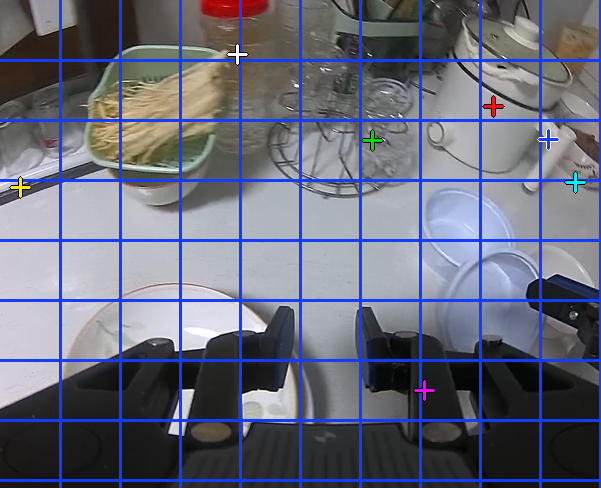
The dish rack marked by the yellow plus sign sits 15 in from the camera.
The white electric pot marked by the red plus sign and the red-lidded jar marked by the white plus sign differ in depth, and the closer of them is the red-lidded jar.
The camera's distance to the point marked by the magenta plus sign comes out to 3 in.
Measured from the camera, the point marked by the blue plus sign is 17 in away.
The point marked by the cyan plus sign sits 21 in from the camera.
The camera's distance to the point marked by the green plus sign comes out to 16 in.
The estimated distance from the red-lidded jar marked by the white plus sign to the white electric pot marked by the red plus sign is 13 in.
